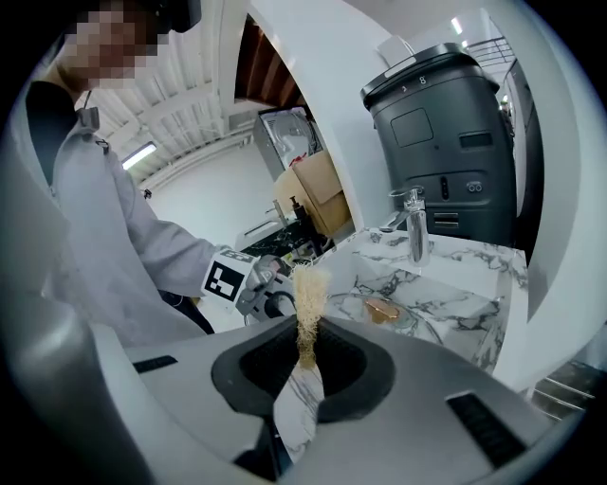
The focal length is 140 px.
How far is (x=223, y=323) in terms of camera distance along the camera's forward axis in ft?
5.448

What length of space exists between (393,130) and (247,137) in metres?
3.402

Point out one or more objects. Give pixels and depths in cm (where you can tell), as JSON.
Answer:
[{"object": "dark grey appliance", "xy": [447, 143]}, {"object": "lid", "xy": [404, 317], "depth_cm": 30.7}]

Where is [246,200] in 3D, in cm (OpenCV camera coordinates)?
(-138.5, -103.1, 302.2)

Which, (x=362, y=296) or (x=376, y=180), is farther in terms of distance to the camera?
(x=376, y=180)

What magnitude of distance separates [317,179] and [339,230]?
0.353 meters

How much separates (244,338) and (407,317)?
1.322 ft

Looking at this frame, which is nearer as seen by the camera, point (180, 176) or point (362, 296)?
point (362, 296)

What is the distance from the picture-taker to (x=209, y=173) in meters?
2.613

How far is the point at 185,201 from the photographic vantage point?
98.29 inches

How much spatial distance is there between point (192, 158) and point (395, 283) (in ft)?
12.469

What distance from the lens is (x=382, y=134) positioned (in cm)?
51.3

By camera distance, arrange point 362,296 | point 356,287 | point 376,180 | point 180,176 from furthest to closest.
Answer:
point 180,176, point 376,180, point 356,287, point 362,296

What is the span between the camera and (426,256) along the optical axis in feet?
0.869

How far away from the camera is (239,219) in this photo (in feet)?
9.955

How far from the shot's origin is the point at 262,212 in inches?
126.06

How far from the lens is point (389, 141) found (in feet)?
1.647

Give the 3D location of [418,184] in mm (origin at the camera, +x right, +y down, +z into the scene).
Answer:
(473, -261, 488)
